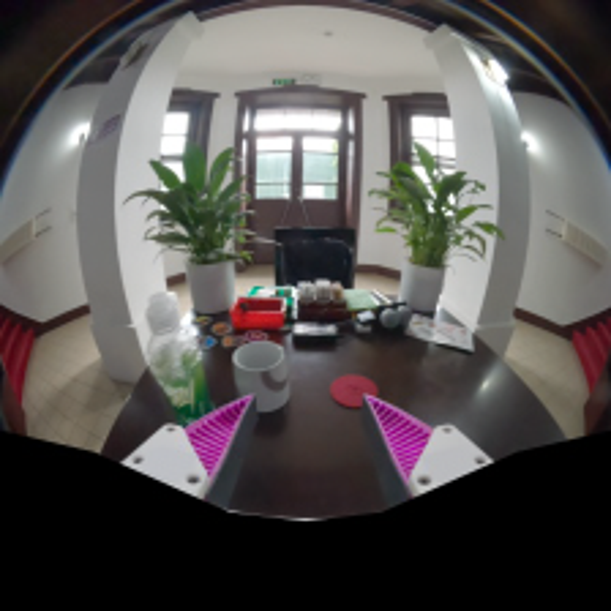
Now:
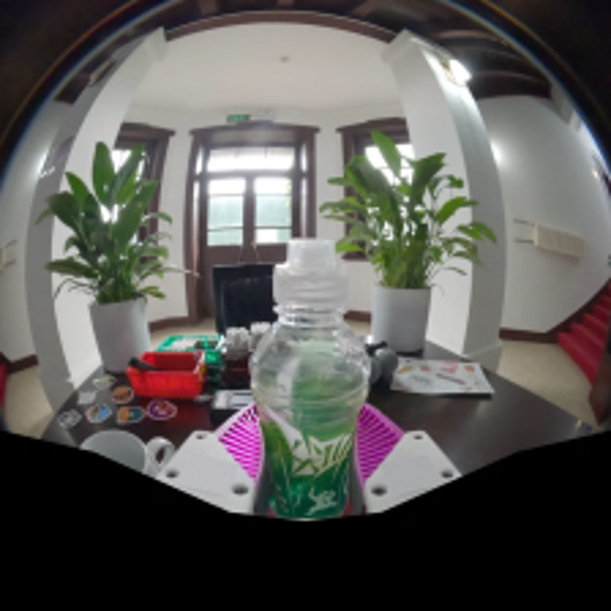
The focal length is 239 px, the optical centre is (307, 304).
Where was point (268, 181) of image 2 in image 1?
[315, 140]
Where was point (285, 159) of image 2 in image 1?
[331, 120]
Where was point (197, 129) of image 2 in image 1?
[243, 91]
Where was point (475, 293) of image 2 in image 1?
[494, 273]
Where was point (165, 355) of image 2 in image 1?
[258, 300]
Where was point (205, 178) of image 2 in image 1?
[253, 136]
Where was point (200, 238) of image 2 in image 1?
[248, 192]
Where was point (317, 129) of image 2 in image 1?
[364, 95]
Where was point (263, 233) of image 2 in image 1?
[309, 188]
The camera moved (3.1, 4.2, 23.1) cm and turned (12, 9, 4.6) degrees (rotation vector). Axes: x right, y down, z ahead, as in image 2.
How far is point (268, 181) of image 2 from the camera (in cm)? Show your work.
Match in image 1: (315, 140)
Lens distortion: too large to triangulate
Depth: about 337.4 cm
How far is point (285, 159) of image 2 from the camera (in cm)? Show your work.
Match in image 1: (331, 120)
Lens distortion: too large to triangulate
Depth: about 332.8 cm
